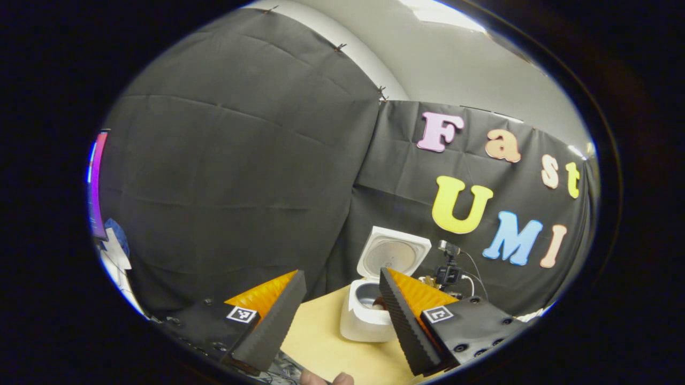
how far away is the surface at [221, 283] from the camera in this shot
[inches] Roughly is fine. Depth: 23 in.
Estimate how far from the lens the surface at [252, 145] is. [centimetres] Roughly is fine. Its depth is about 62 cm.
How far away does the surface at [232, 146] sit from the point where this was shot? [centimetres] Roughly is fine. 54 cm from the camera.
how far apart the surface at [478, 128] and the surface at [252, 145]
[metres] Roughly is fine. Best guess: 1.36 m.
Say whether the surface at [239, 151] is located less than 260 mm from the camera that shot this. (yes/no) No.
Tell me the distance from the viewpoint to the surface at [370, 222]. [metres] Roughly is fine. Somewhere near 1.16 m.
